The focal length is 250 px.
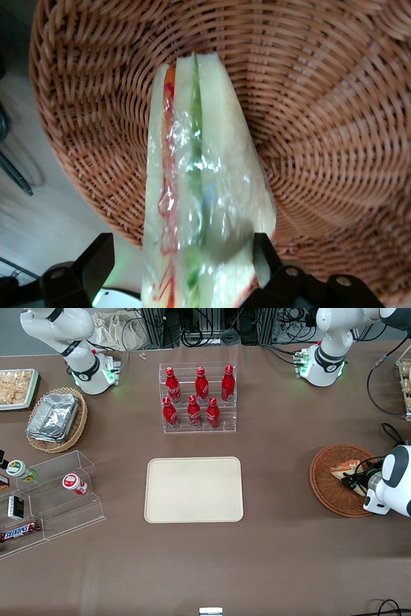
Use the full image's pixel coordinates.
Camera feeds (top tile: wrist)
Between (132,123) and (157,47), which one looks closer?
(157,47)

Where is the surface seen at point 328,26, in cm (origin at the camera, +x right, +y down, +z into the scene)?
(6.2, -6.7, 12.6)

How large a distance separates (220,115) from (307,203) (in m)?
0.117

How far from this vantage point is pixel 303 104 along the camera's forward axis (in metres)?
0.156

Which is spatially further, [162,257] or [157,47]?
[157,47]

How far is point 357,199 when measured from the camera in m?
0.184

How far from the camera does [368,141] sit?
0.155 m

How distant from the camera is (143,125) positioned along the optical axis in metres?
0.203

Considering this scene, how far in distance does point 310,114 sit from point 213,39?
76mm

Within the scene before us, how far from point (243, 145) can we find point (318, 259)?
0.145 meters

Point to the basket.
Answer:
[321,115]

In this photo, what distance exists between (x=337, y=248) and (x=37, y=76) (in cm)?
25.6

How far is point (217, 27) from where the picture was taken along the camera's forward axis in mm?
143

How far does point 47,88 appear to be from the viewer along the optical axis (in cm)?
15.5

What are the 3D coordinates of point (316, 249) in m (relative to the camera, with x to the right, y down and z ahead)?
(0.097, 0.082, 0.221)

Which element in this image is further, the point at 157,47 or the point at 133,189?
the point at 133,189

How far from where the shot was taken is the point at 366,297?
9.0cm

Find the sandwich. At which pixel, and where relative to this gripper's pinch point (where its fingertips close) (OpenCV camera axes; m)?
(205,192), offset (0.011, -0.033, -0.029)

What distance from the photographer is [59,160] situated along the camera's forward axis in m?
0.198
